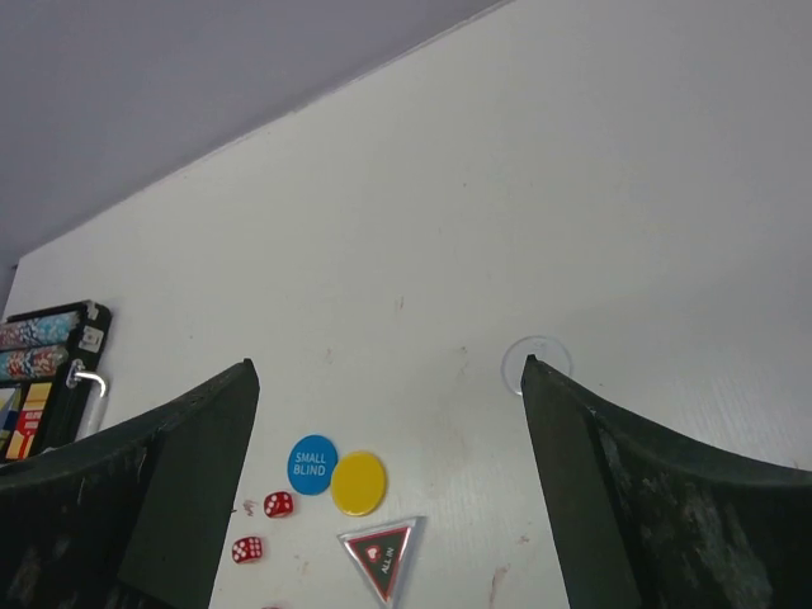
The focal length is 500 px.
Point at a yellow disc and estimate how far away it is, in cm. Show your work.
Location: (359, 475)
Opposite edges: (359, 452), (359, 515)
Span in pixels = 515 − 452 = 63 px
Physical span ≈ 4.9 cm
Distance = focal length × physical span / span in pixels = 500 × 4.9 / 63 = 38.9 cm
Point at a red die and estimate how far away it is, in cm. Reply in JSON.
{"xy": [277, 501], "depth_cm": 42.2}
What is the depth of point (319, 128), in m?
0.607
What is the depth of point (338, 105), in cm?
60.8
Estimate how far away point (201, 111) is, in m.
0.640
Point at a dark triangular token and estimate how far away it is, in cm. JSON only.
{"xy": [378, 551], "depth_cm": 36.6}
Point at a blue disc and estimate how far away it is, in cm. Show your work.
Location: (314, 457)
Opposite edges: (312, 435), (312, 494)
Span in pixels = 494 − 435 = 59 px
Physical span ≈ 4.8 cm
Distance = focal length × physical span / span in pixels = 500 × 4.8 / 59 = 40.7 cm
